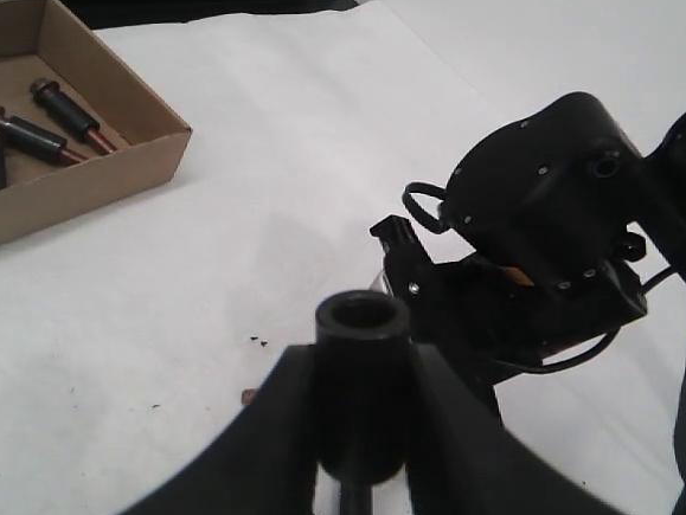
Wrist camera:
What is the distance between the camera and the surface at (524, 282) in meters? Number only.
0.259
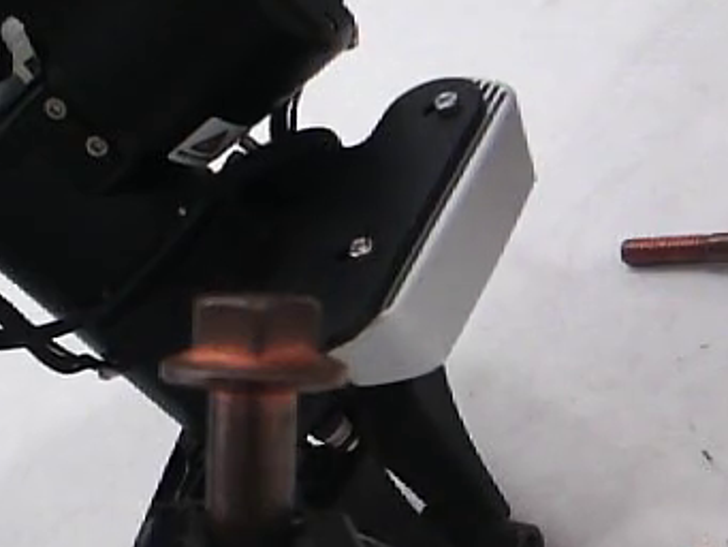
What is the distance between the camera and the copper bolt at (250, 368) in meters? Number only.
0.102
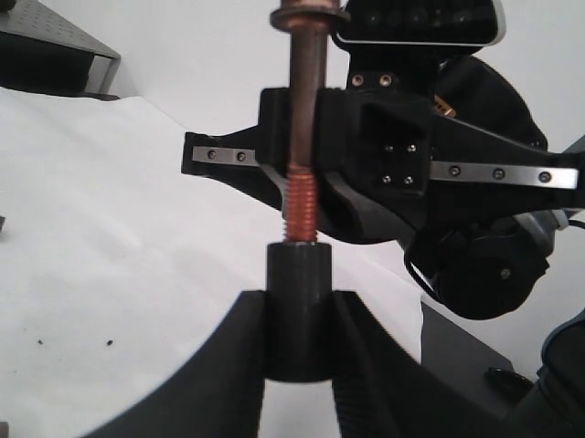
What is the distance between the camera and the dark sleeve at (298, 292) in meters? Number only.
0.105
